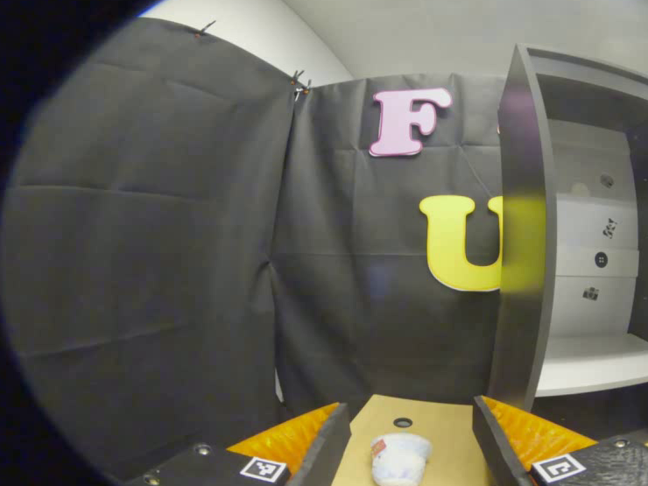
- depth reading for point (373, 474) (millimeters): 365
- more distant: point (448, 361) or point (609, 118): point (448, 361)
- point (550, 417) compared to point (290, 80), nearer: point (550, 417)
